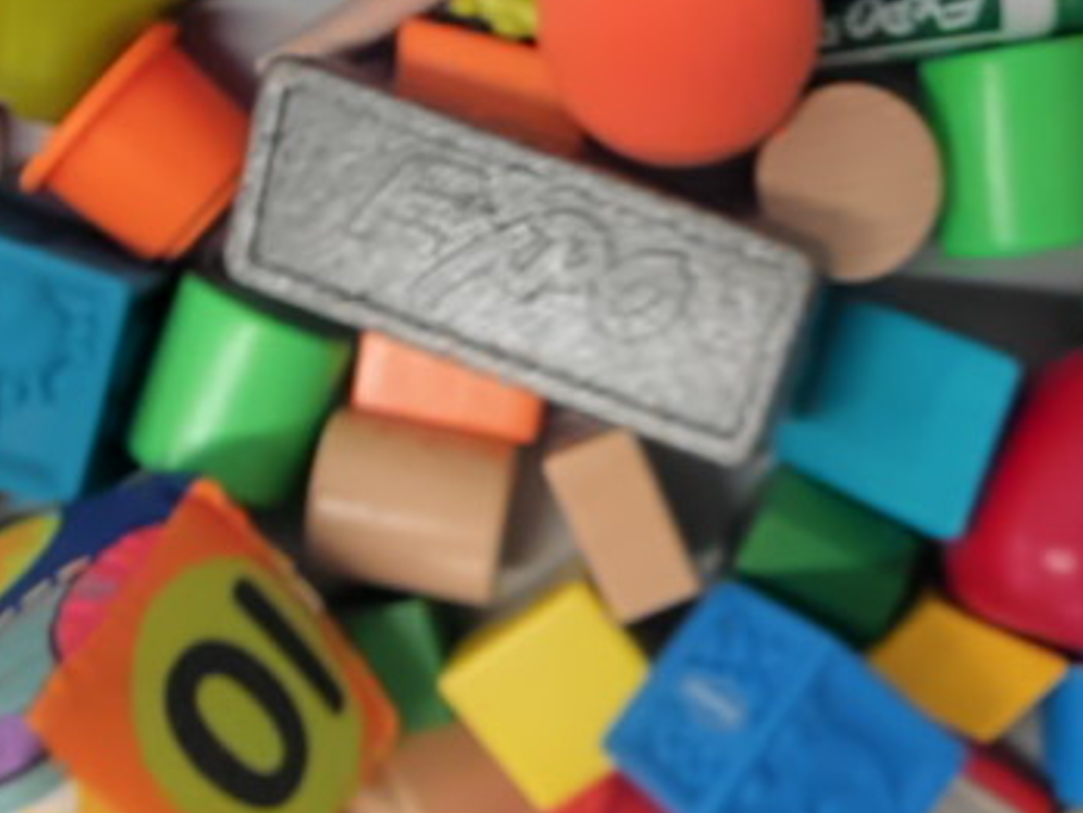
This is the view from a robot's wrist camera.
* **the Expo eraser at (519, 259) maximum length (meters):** 0.128
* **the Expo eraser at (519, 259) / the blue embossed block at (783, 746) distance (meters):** 0.122
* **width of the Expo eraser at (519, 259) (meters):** 0.049
